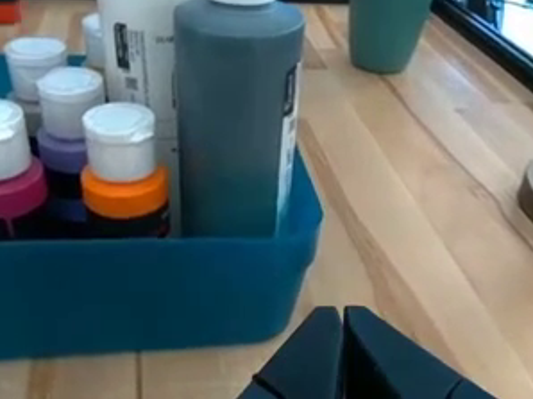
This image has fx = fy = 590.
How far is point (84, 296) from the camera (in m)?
0.227
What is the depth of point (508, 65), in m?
0.592
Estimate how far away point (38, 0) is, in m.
0.636
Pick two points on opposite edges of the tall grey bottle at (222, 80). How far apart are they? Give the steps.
True size ≈ 4.7 cm
Edge pixels: (176, 80), (299, 80)
Size in the image = 299 - 176 = 123 px
